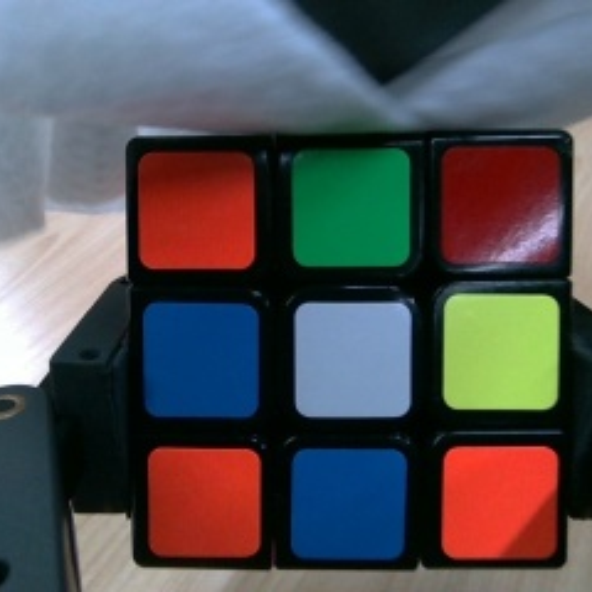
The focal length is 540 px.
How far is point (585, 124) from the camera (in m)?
0.321
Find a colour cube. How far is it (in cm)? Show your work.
Pixel: (349, 260)
Opposite edges: (129, 349), (566, 349)
Span in the image = 566 - 129 = 437 px
True span ~ 6.1 cm
Depth = focal length * true span / span in the image = 540 * 6.1 / 437 = 7.5 cm
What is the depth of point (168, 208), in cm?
7.4
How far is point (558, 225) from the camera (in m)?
0.073
